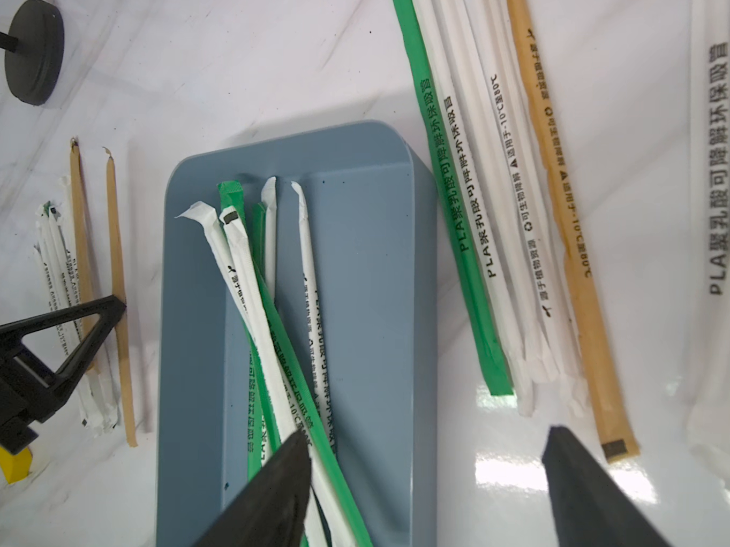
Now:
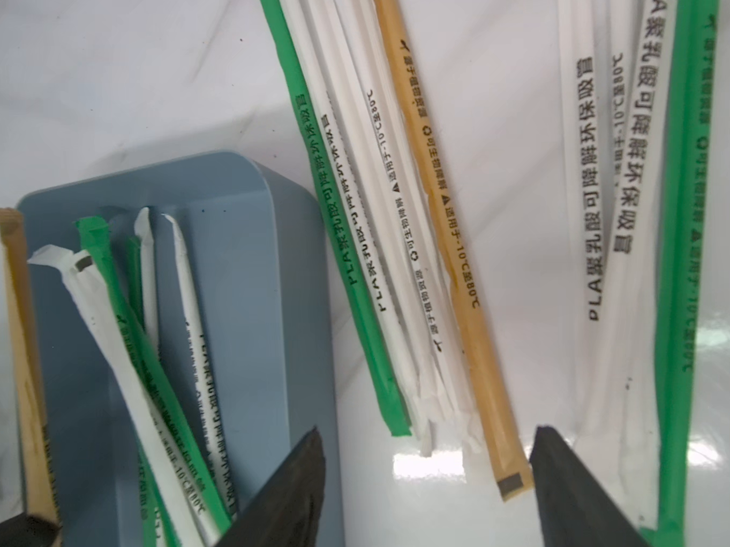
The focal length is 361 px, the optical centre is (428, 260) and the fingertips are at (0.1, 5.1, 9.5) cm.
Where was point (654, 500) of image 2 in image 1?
out of view
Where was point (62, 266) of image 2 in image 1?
[205, 221]
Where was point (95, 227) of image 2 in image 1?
[232, 190]
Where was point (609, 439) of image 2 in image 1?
[727, 411]
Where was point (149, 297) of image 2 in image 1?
[269, 255]
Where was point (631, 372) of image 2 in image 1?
out of view
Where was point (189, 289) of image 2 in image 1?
[308, 249]
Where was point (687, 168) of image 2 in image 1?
out of view
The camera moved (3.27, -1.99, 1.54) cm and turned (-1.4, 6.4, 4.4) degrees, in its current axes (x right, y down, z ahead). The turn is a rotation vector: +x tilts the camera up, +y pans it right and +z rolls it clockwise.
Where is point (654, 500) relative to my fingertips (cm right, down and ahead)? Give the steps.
Match in image 1: out of view, so can't triangulate
Depth ≈ 12.6 cm
Right of the camera ≈ 7.9 cm
Down from the camera ≈ 7.9 cm
Offset = (right, down, depth) − fingertips = (7.9, 7.9, 12.6) − (0.1, 5.1, 9.5) = (7.8, 2.8, 3.1) cm
Between the fingers? no
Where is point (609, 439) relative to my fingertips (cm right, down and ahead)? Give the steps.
Match in image 1: (727, 411)
Lens distortion: small
Corrected for the turn = (727, 411) rotated by (1.4, -6.4, -4.4) degrees = (671, 369)
Disparity in y = 369 − 439 = -70 px
Pixels from centre = 369 − 260 = 109 px
Depth = (focal length × move down − pixels from centre × move ahead) / disparity = (361 × (-1.99) − 109 × 1.54) / (-70) = (-718.39 − 167.86) / (-70) = -886.25 / (-70) = 12.7 cm
Right of the camera ≈ 6.4 cm
Down from the camera ≈ 5.9 cm
Offset = (right, down, depth) − fingertips = (6.4, 5.9, 12.7) − (0.1, 5.1, 9.5) = (6.3, 0.8, 3.2) cm
Between the fingers? no
